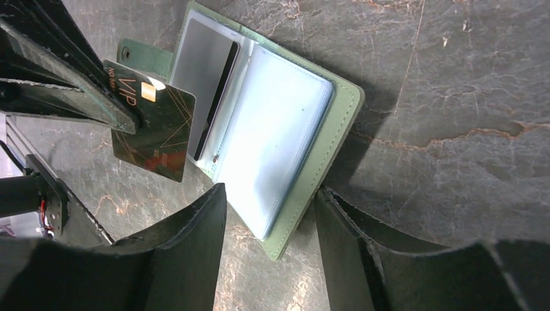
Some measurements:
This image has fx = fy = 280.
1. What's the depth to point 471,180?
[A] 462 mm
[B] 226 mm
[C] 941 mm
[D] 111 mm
D
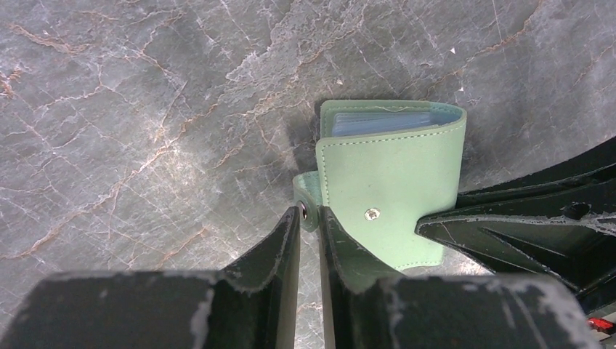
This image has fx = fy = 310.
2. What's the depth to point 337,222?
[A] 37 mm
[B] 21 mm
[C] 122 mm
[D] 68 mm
C
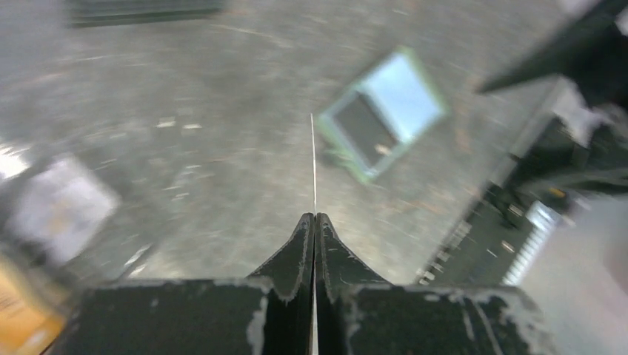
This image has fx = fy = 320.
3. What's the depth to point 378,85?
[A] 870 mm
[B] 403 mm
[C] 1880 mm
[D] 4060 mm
B
